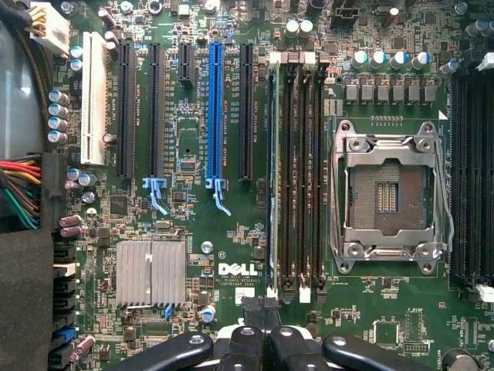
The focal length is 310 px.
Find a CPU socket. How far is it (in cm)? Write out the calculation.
Position in the image: (387, 196)
Opposite edges: (387, 260), (390, 135)
Span in the image = sqrt((390 - 387)^2 + (260 - 135)^2) = 125 px
Real span: about 8.4 cm
Depth = focal length * real span / span in the image = 310 * 8.4 / 125 = 20.8 cm
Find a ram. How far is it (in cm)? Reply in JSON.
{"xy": [272, 178], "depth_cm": 19.4}
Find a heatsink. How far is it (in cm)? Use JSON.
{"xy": [150, 271], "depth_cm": 20.2}
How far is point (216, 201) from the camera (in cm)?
19.3
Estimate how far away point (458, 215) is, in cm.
20.1
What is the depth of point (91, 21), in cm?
21.1
